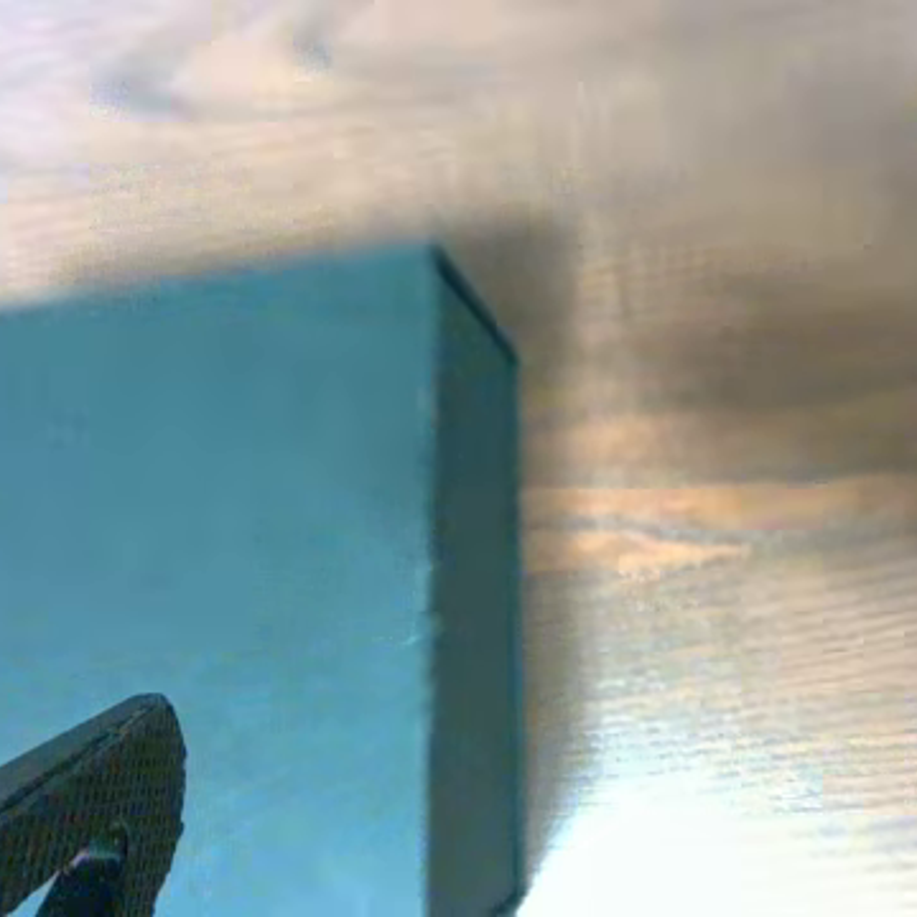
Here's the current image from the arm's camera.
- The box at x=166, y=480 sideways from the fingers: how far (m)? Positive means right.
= -0.108
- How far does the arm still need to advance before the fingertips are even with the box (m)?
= 0.123
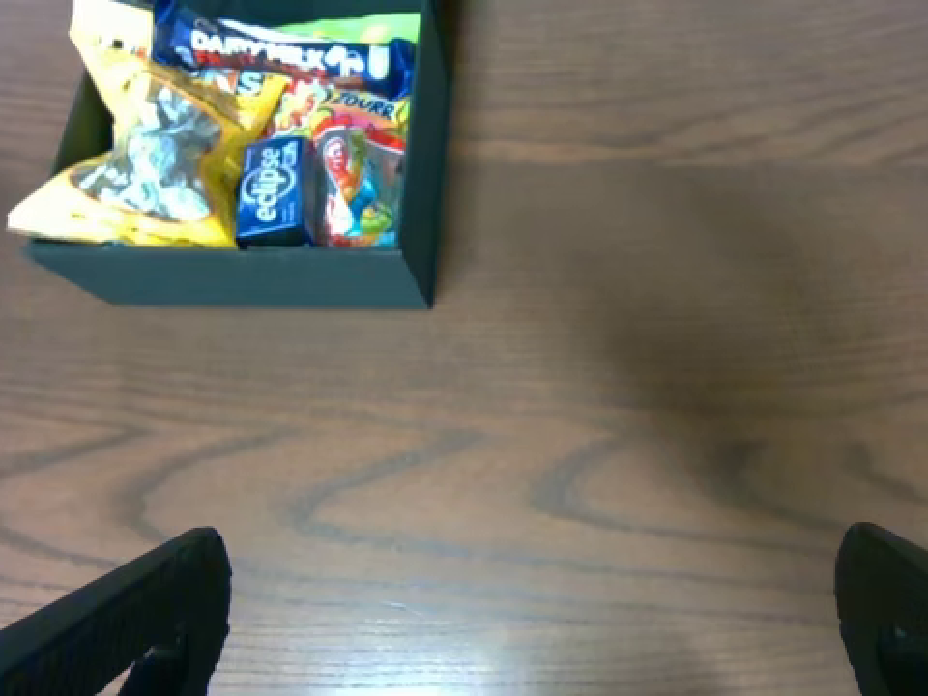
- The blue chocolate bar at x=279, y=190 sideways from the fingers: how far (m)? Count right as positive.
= -0.137
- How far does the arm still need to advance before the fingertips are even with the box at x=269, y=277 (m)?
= 0.251
